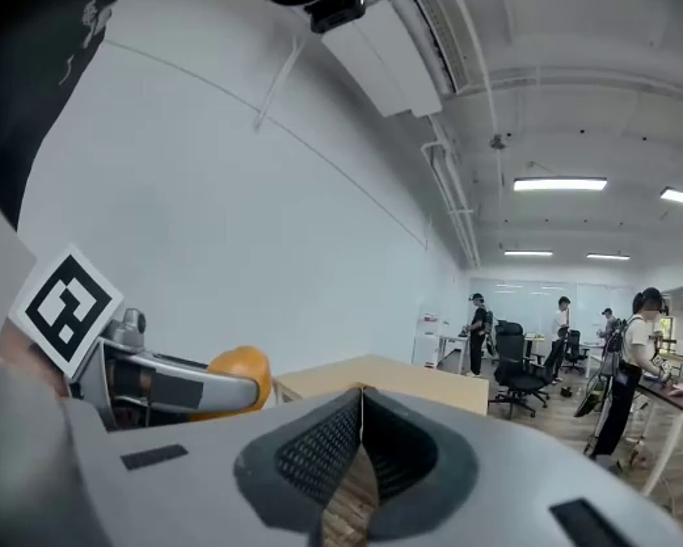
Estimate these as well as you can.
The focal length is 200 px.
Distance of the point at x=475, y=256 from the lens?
about 13.3 feet
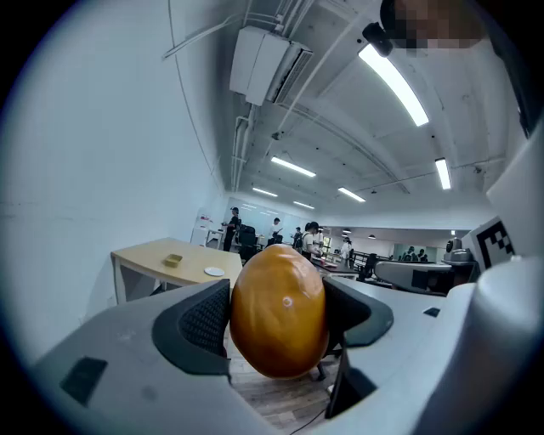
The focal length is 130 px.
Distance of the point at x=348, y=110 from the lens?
about 5.1 feet
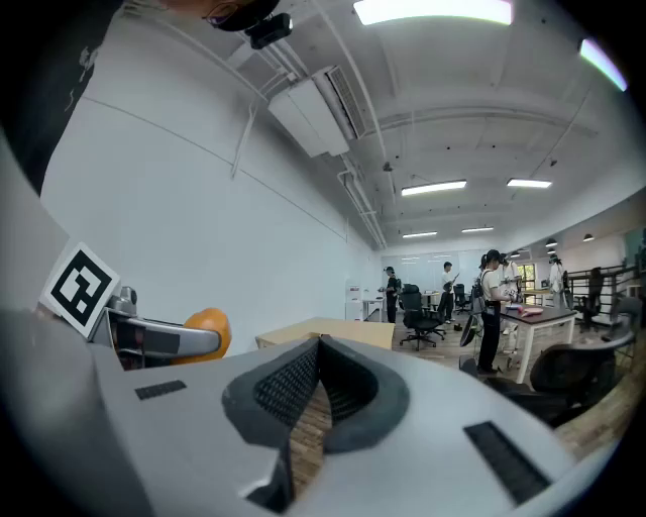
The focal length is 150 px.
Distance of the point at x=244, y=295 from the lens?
about 3.4 feet
